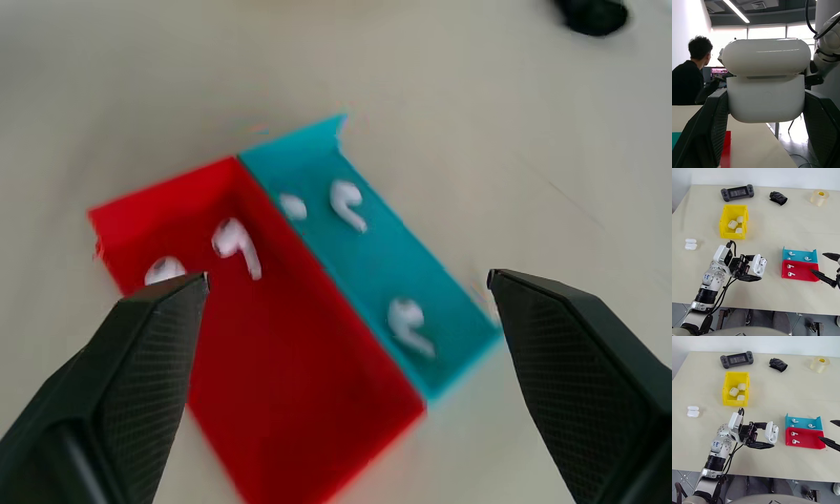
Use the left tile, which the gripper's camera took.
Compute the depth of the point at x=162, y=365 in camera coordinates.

Approx. 7.4 cm

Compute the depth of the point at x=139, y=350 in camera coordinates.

Approx. 6.5 cm

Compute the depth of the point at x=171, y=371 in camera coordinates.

Approx. 7.9 cm

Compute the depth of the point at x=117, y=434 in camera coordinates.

Approx. 6.0 cm

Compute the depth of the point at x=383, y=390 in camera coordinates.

Approx. 19.6 cm

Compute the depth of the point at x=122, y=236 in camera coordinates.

Approx. 20.9 cm

